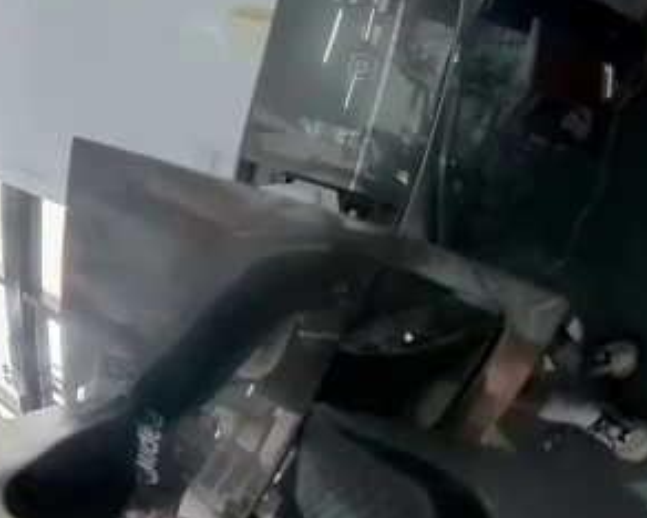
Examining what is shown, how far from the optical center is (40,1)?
2.860 ft

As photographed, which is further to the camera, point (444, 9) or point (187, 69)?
point (187, 69)

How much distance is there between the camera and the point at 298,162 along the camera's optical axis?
0.241 meters

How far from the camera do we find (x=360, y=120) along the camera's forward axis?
0.756 ft

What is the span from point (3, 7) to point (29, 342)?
235.5 centimetres

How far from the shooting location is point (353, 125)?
0.760 feet

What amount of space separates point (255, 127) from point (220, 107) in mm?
906

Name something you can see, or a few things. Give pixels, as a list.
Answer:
- glossy panel (169,249)
- round door (634,158)

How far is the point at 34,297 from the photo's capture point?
5.828 feet

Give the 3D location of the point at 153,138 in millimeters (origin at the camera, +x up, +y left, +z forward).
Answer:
(442, 591, 1054)

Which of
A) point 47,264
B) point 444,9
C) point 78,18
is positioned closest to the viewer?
point 444,9

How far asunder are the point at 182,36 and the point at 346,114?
1.056m

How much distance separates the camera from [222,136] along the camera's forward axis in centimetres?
103.3

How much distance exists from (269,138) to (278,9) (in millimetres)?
101

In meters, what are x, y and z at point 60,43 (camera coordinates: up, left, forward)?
(0.912, 1.018, 0.939)

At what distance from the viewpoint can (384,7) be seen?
0.211 meters

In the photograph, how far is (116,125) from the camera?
1.048 metres
